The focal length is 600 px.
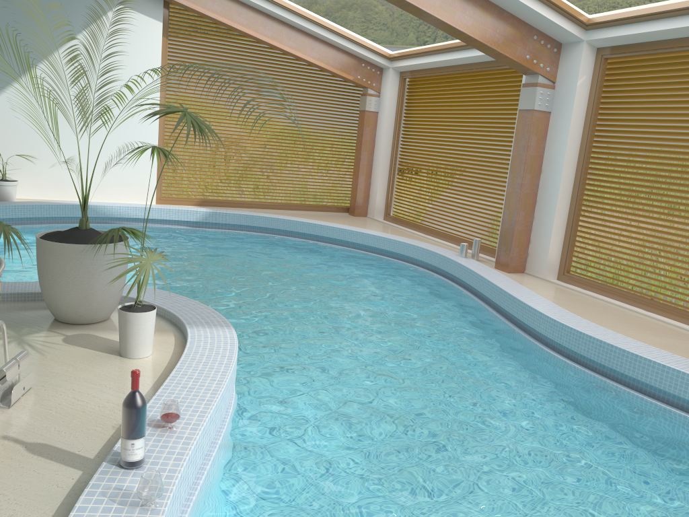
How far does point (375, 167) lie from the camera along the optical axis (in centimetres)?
1240

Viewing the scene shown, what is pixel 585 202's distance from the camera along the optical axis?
48.8ft

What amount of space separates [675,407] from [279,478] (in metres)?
3.37

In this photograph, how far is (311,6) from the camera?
17.4 meters

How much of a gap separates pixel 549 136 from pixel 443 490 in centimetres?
589

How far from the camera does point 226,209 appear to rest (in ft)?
38.3

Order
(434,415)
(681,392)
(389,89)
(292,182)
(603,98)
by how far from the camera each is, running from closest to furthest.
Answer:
(434,415), (681,392), (603,98), (389,89), (292,182)

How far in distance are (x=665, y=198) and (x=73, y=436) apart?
13.9 meters

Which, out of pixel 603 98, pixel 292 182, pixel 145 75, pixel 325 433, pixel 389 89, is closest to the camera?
pixel 325 433

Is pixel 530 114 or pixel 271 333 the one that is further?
pixel 530 114

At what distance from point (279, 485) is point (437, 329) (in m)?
3.32

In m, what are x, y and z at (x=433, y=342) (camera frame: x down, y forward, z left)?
(0.81, 5.74, -0.86)

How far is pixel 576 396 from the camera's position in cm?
478

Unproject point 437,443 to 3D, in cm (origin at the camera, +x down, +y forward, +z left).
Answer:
(117, 379, -59)

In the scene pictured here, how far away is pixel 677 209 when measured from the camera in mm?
6748

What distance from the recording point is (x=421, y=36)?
1666 cm

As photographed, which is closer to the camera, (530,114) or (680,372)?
(680,372)

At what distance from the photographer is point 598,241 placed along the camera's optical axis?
7.75 metres

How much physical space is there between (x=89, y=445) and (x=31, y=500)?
46 cm

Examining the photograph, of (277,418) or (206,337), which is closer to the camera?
(277,418)

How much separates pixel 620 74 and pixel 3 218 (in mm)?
9041

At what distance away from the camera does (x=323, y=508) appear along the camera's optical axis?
9.86 feet

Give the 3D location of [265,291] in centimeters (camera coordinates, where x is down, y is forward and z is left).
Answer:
(38, 699, 93)
